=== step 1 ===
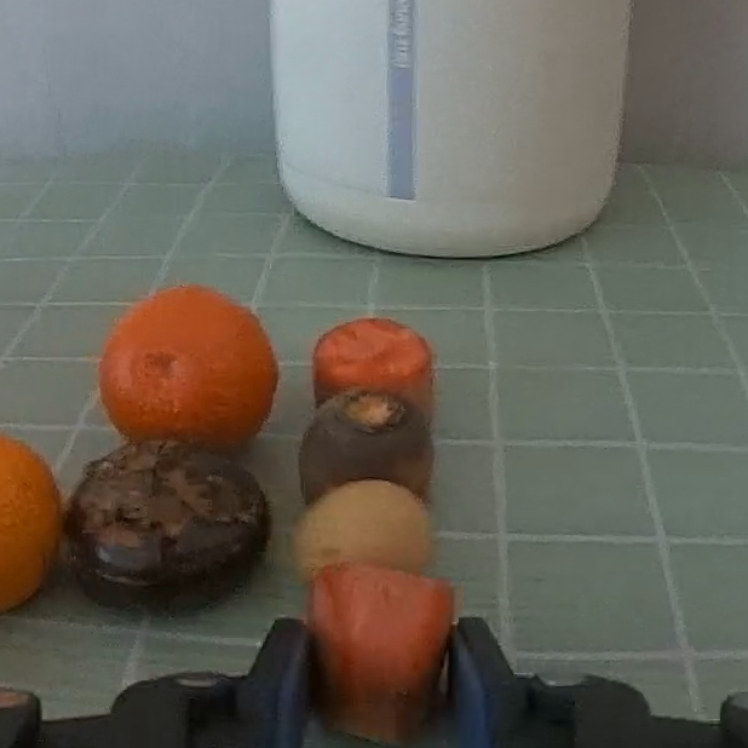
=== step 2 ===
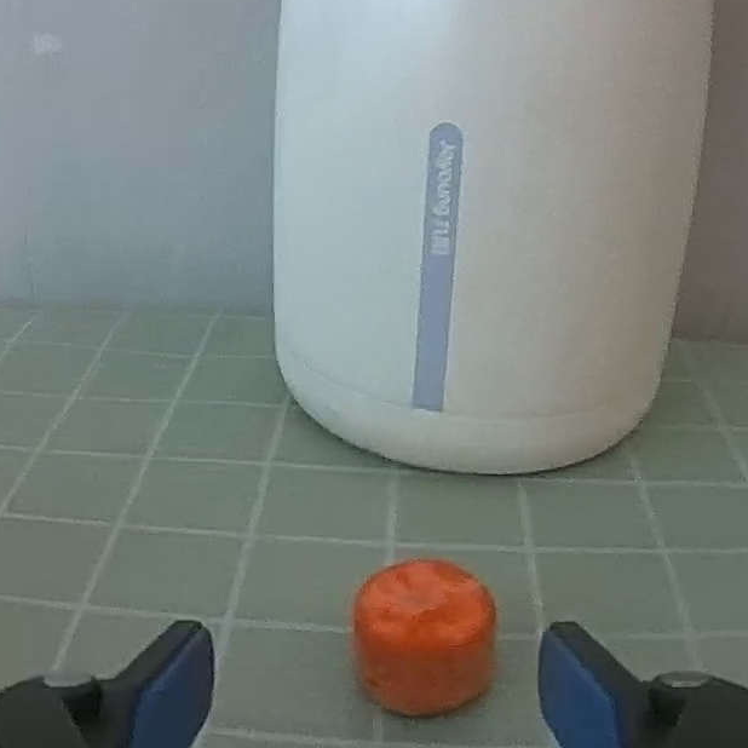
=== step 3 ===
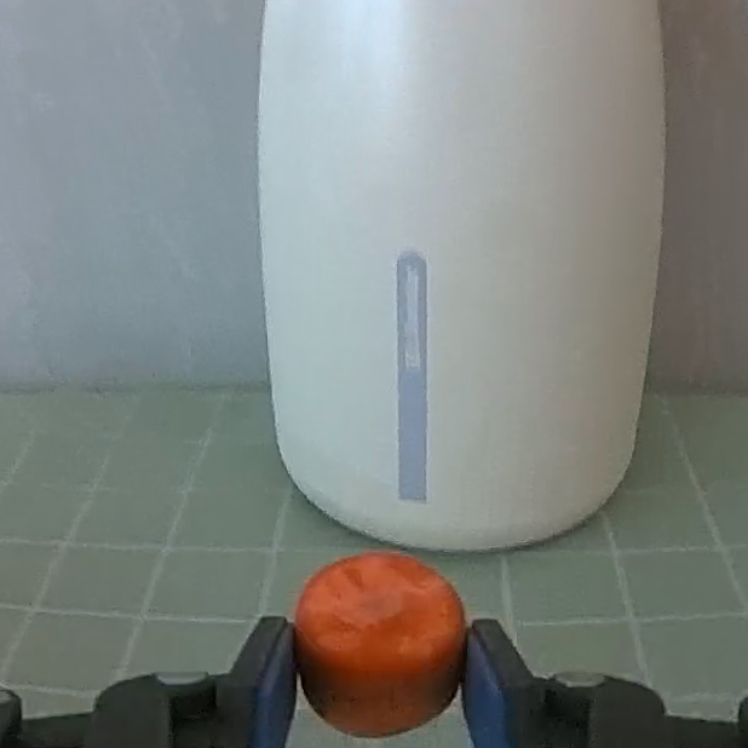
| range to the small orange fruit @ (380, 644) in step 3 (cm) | 11.8 |
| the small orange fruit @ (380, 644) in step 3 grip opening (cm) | 2.3 |
